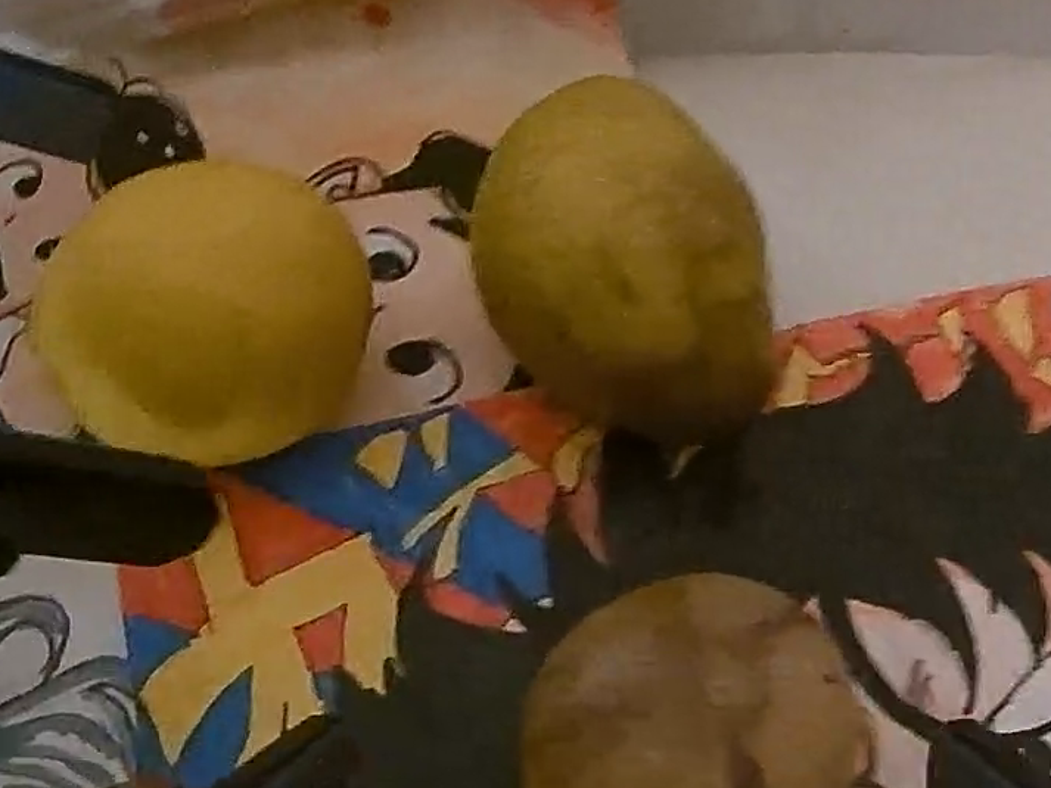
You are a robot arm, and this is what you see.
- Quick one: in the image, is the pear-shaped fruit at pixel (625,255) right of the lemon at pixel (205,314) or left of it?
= right
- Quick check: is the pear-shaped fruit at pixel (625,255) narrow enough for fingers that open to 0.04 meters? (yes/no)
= No.
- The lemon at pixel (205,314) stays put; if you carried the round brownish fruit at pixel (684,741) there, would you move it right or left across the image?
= left
